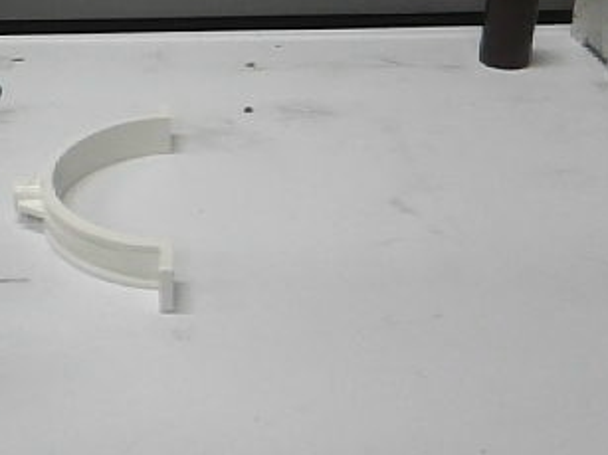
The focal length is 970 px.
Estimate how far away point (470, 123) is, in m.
0.53
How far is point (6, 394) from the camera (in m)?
0.34
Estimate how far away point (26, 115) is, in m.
0.55
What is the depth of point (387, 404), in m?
0.34
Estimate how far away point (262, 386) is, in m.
0.34
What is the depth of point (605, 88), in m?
0.57
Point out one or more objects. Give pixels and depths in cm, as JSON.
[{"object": "white half pipe clamp", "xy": [107, 256], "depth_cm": 39.9}, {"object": "dark brown cylindrical coupling", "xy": [509, 22], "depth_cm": 57.7}]
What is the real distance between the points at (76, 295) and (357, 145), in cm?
18.6
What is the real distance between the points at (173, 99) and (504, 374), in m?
0.27
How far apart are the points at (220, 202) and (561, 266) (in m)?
0.15
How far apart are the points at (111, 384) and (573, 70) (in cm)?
38.2
